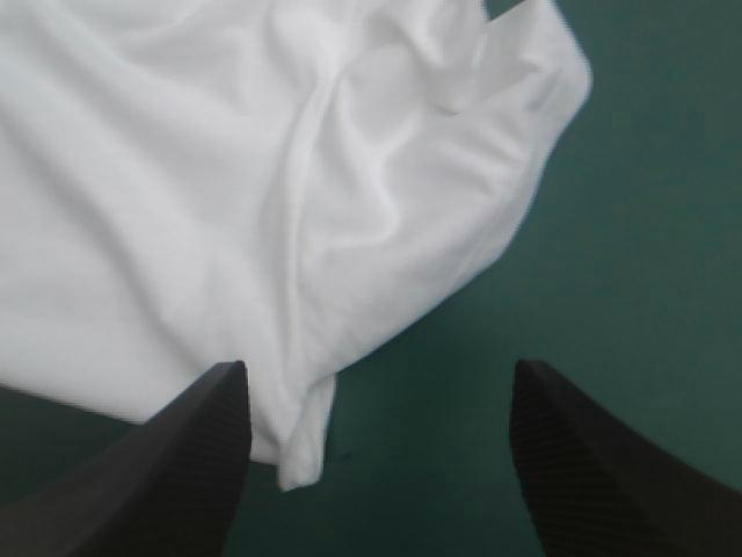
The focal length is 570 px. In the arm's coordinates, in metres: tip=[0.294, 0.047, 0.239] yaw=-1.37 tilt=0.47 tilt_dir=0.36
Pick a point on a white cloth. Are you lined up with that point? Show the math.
White cloth: at (259, 182)
Where the gripper would land: (396, 348)
Gap right in the image ≈ -0.071 m
Gap up in the image ≈ 0.081 m
Image right, in the arm's axes = (cos(yaw), sin(yaw)) = (cos(-1.37), sin(-1.37)) = (0.199, -0.980)
Image up, in the arm's axes = (-sin(yaw), cos(yaw)) = (0.980, 0.199)
Move = gap right × image right + gap up × image up = -0.071 × (0.199, -0.980) + 0.081 × (0.980, 0.199) = (0.065, 0.086) m
Goal = tip + move = (0.294, 0.047) + (0.065, 0.086) = (0.359, 0.133) m
Length of the move = √(0.065² + 0.086²) = 0.108 m
Lined up (within 0.02 m)? 0.108 ≥ 0.02, so no
